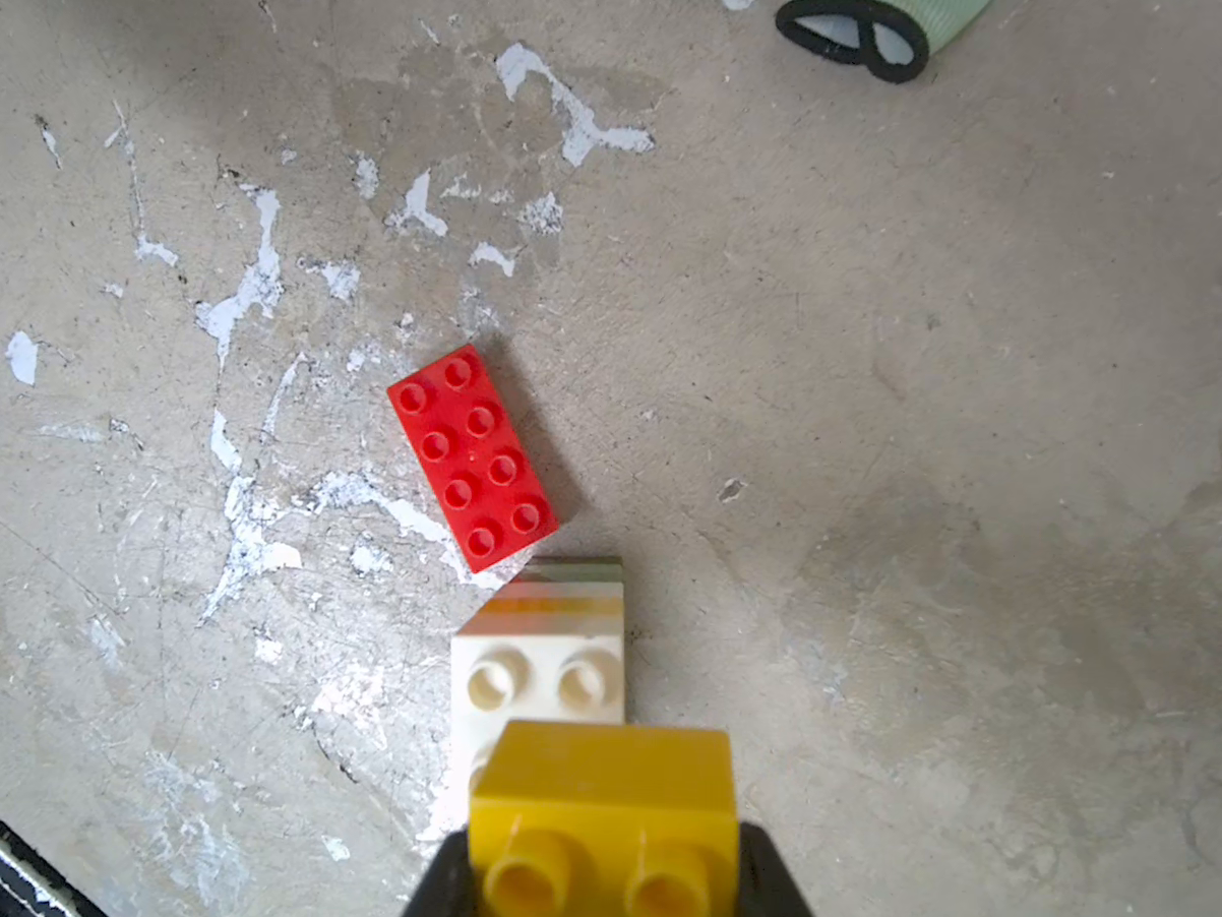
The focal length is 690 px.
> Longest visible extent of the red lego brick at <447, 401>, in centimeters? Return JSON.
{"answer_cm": 6.3}
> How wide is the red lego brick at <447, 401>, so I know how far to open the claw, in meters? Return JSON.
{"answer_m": 0.032}
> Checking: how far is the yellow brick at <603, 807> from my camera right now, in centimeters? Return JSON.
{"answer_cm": 8.0}
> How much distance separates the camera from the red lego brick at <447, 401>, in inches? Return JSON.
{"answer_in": 8.8}
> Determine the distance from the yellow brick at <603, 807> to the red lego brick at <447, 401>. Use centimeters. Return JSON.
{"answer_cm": 16.2}
